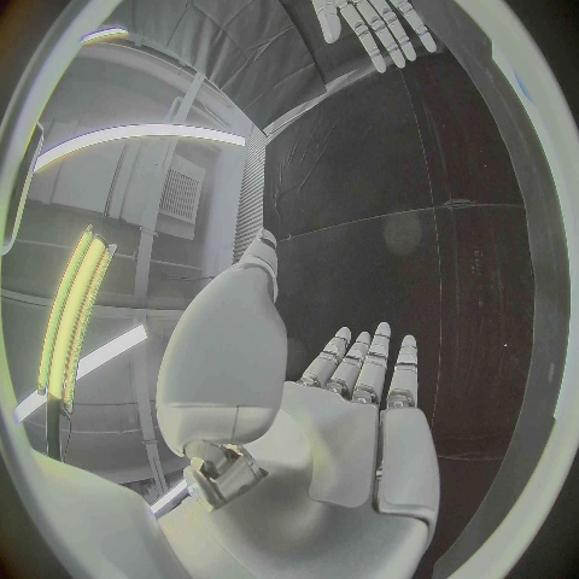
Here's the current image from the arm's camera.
* **measured depth of point (321, 245):** 32 inches
* **point (291, 167) compared to point (262, 212), nearer:** Point (291, 167)
* **foreground pick, point (396, 241) vs point (206, 244):** Point (396, 241)
* **est. distance point (311, 186) to point (321, 245):** 12 inches
* **point (362, 223) distance to camera:** 26 inches
